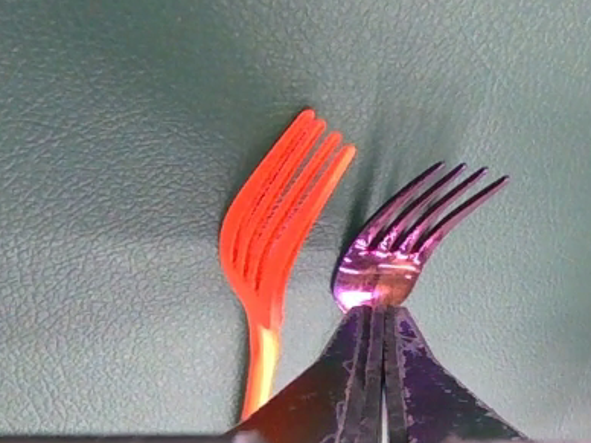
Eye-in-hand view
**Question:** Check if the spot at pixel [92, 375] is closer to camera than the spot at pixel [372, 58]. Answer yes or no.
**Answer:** no

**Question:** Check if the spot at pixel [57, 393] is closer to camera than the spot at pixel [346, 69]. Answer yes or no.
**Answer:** no

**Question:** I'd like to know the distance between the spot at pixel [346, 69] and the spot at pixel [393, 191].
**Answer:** Just about 3.4 centimetres.

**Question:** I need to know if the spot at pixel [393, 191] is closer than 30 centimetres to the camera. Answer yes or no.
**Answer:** yes

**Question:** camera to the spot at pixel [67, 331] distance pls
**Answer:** Roughly 16.1 centimetres from the viewpoint.

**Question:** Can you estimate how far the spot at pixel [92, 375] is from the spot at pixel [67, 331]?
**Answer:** Roughly 1.5 centimetres in a straight line.

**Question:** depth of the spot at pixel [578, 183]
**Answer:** Roughly 17.4 centimetres from the viewpoint.

